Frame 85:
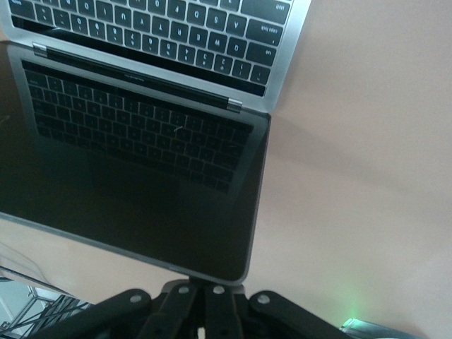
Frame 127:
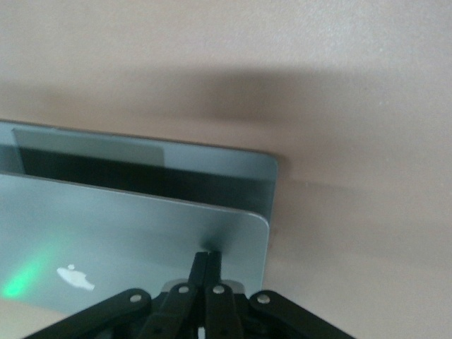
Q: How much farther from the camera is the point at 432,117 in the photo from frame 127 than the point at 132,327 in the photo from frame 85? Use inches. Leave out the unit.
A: 2.3
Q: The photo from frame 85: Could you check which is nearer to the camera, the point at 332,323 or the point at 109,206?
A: point at 109,206
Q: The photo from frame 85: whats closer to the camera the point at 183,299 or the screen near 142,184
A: point at 183,299
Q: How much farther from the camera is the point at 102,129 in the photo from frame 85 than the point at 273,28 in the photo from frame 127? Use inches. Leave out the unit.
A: 1.8
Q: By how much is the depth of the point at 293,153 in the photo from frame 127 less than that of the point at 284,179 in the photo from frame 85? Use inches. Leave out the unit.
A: 5.9
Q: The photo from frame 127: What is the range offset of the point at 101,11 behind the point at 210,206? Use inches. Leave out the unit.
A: 1.1
